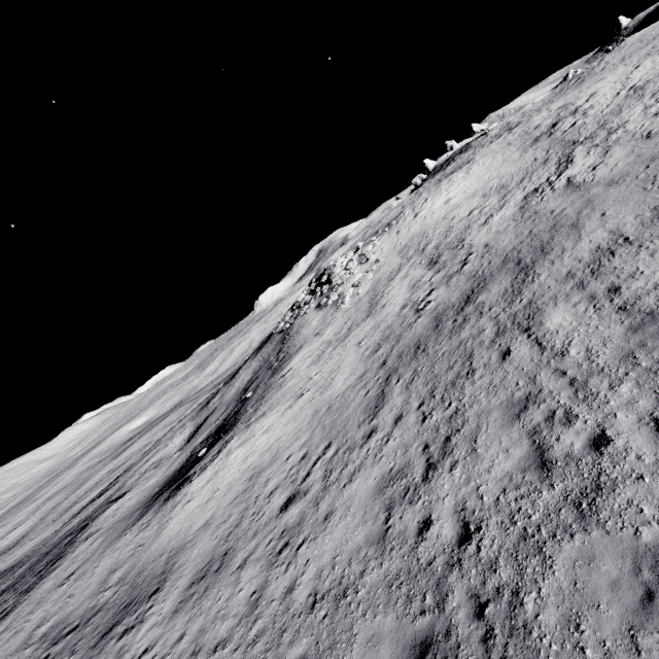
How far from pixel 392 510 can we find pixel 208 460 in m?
14.4

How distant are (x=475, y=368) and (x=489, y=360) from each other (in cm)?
50

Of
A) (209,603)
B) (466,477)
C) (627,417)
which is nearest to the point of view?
(627,417)

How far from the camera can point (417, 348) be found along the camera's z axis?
14.5 meters

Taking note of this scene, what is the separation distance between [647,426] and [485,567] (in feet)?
13.6

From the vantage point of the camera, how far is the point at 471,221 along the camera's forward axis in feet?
70.7

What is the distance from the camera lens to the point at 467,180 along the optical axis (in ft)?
92.8

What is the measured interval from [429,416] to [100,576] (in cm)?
1800

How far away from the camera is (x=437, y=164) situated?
77.9m

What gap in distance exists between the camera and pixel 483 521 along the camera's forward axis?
22.8ft

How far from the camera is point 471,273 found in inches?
650

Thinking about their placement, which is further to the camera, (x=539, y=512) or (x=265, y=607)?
(x=265, y=607)

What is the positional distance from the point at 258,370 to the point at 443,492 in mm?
26150

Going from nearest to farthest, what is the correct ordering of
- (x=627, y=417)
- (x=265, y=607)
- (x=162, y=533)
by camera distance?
(x=627, y=417) < (x=265, y=607) < (x=162, y=533)

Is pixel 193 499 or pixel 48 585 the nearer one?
pixel 193 499

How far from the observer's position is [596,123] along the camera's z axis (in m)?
20.4

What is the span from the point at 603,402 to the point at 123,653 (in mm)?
15882

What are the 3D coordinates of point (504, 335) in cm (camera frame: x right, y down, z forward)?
(601, 19, 1134)

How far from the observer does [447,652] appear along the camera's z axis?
5520 mm

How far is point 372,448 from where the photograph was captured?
11297mm

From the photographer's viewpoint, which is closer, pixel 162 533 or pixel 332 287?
pixel 162 533

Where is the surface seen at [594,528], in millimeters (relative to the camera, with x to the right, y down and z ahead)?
(4539, 3411, 5641)

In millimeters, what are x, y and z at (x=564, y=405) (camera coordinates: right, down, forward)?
(5620, 1808, 7871)
